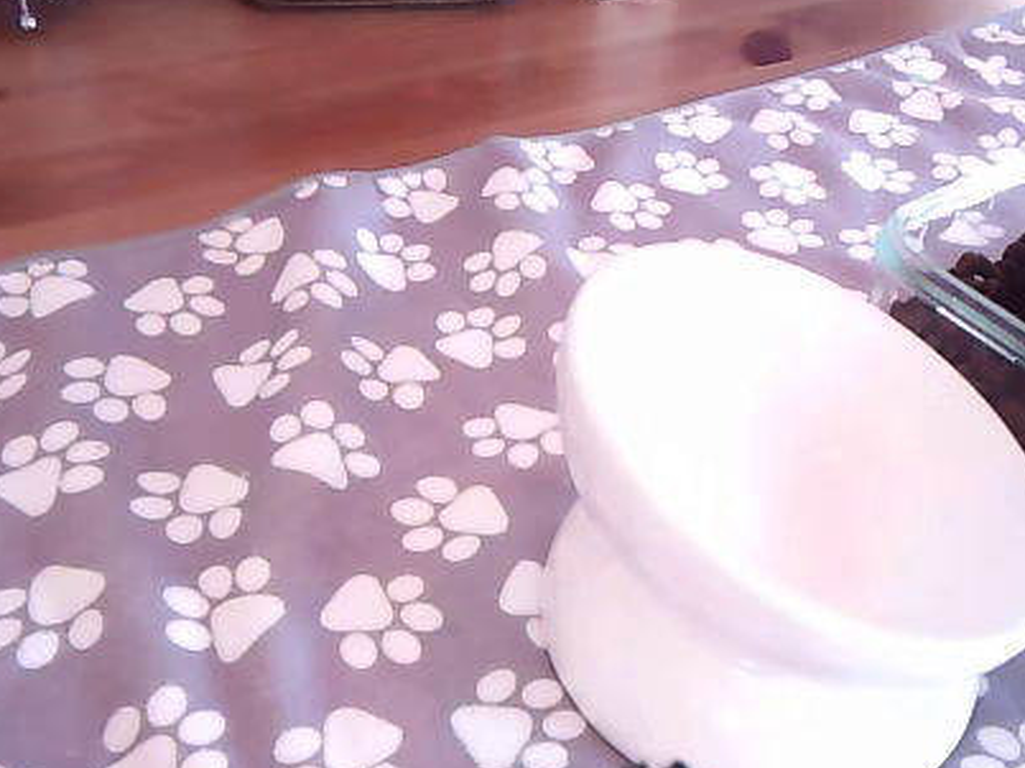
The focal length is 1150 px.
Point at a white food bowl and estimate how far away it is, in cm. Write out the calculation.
Location: (809, 537)
Edge pixels: (605, 735), (908, 331)
Apparent span = sqrt((908 - 605)^2 + (735 - 331)^2) = 505 px
Actual span ≈ 13.8 cm
Depth = focal length * actual span / apparent span = 1150 * 13.8 / 505 = 31.4 cm
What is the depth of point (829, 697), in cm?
24.9
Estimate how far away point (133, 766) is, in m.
0.268
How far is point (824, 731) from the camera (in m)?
0.261
